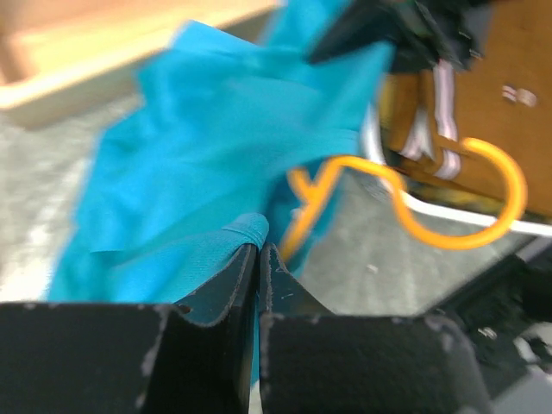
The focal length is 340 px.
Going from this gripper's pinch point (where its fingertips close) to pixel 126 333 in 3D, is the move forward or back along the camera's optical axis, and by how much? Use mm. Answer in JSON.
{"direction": "back", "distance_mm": 117}

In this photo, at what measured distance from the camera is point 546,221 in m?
0.359

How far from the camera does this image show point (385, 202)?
15.56 inches

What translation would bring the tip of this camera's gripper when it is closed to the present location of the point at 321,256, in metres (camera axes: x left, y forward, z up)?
(-0.057, 0.222, -0.034)

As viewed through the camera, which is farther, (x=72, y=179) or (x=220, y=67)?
(x=72, y=179)

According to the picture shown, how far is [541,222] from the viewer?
0.359 metres

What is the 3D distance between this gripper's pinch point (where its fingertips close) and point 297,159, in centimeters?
6.1

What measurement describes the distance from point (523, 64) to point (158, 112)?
14.31 inches

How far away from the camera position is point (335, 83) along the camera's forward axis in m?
0.213

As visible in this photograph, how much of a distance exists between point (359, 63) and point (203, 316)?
0.600 ft

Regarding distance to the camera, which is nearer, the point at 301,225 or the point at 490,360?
the point at 301,225

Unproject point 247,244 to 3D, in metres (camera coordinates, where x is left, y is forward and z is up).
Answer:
(0.011, 0.138, -0.014)

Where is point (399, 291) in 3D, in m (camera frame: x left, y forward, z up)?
(-0.143, 0.386, -0.095)

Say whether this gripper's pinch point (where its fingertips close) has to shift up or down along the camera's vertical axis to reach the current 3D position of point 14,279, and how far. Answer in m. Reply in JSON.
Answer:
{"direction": "down", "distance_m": 0.046}

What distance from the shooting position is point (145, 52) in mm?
308

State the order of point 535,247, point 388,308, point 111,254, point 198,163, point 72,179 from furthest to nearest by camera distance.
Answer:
1. point 535,247
2. point 388,308
3. point 72,179
4. point 111,254
5. point 198,163

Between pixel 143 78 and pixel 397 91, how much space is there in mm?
243

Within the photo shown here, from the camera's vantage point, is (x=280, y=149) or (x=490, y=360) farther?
(x=490, y=360)

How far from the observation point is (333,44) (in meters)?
0.209

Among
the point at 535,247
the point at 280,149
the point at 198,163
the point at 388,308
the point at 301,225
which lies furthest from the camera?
the point at 535,247

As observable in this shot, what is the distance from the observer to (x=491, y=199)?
35.1 cm

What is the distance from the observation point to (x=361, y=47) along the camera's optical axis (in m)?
0.199

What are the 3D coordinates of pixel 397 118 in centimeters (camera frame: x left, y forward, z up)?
(-11.9, 32.6, 8.8)

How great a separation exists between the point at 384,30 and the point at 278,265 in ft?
0.488

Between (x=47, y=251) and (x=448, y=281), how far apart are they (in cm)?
43.2

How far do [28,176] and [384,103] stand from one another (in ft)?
1.161

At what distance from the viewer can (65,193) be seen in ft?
1.064
